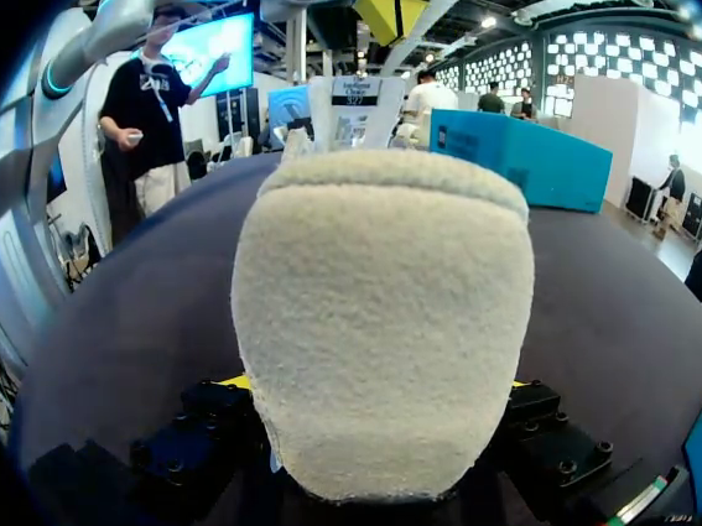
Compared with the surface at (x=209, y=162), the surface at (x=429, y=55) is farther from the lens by 1.503 m.
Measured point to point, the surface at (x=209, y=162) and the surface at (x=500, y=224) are 3.866 m apart.
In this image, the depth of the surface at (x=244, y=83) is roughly 1.427 m.
